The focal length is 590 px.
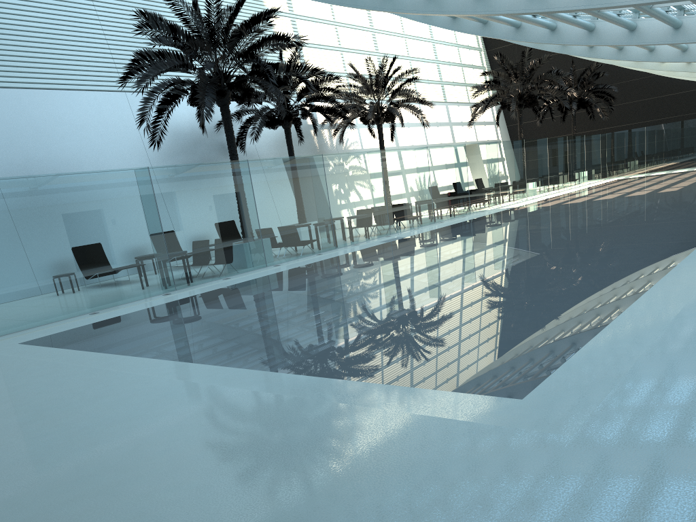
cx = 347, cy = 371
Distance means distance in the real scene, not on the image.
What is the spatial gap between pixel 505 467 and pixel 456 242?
12.4 metres

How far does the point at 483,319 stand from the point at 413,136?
28.0 m

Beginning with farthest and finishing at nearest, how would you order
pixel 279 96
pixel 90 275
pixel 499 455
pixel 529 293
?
1. pixel 279 96
2. pixel 90 275
3. pixel 529 293
4. pixel 499 455

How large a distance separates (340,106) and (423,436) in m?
19.7

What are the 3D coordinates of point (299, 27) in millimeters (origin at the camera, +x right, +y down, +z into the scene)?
(-2158, -15266, 26316)

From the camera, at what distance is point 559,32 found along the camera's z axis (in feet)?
48.8

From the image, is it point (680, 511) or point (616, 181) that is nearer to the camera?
point (680, 511)

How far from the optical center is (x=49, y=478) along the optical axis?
410 centimetres

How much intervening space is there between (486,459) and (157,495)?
6.51ft

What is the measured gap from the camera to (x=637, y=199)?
19.6 m

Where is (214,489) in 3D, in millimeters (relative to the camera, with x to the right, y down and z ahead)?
(-805, 714, 3571)

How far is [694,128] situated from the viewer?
3317 cm

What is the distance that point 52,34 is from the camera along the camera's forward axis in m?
18.0

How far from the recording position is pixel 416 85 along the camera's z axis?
32.9 m

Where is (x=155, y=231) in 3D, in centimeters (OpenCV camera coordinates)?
(-413, -300, 1271)

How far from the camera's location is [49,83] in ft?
58.1

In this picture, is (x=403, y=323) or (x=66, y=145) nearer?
(x=403, y=323)

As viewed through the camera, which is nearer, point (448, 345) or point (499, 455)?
point (499, 455)

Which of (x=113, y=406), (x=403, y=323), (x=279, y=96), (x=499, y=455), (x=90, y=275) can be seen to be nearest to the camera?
(x=499, y=455)

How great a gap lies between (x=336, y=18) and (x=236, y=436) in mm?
29680

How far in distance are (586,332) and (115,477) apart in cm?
442

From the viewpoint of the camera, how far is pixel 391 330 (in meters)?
6.99

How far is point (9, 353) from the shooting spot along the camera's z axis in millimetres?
8953
